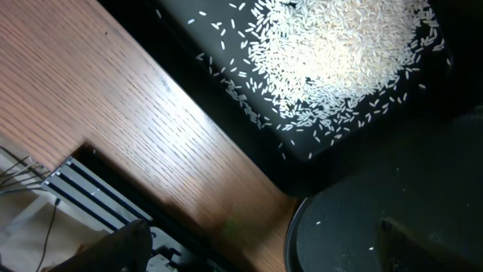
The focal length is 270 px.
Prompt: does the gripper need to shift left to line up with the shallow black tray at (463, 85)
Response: no

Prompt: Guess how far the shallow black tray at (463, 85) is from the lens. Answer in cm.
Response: 22.2 cm

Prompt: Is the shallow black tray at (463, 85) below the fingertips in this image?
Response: no

